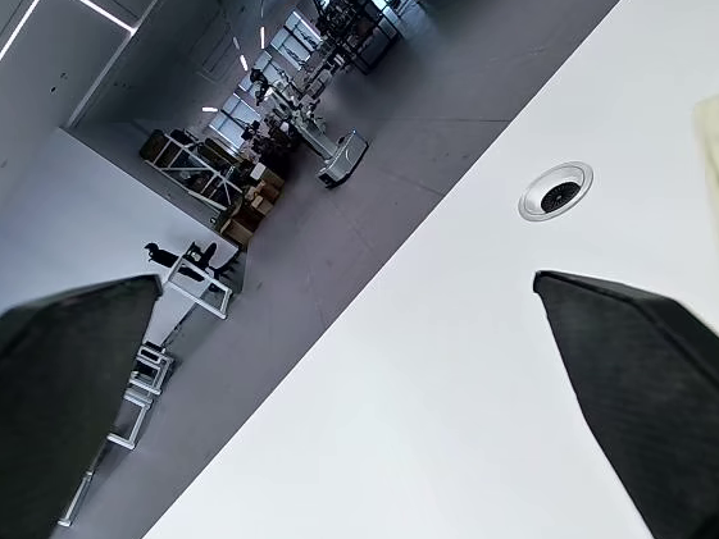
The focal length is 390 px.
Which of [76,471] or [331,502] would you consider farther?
[331,502]

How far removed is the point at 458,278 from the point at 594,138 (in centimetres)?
16.7

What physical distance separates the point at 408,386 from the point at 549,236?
169mm

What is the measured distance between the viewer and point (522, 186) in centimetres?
36.9

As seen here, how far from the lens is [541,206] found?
0.330m

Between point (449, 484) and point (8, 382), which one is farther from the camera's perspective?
point (449, 484)

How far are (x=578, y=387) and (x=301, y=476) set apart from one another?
1.139ft

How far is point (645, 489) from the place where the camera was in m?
0.058

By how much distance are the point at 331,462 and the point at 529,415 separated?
7.57 inches

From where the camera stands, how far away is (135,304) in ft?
0.289

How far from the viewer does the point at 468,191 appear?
44.3cm

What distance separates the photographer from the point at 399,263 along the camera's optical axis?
1.532 ft

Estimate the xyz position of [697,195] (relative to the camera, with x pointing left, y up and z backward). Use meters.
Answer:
(-0.205, 0.045, -0.229)

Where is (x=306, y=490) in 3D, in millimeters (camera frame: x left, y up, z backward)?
(47, -199, -347)

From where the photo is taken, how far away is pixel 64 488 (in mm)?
64

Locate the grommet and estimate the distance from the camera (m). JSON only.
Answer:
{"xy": [555, 191], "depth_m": 0.328}

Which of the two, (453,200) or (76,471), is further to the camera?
(453,200)

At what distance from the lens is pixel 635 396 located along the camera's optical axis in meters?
0.060
